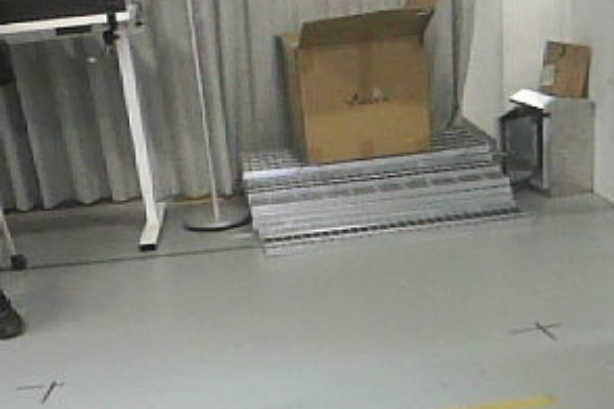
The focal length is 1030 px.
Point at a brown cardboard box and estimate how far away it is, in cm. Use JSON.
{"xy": [360, 69], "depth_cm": 388.8}
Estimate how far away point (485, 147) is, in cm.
395.0
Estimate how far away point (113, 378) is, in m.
2.72
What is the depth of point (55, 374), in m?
2.77
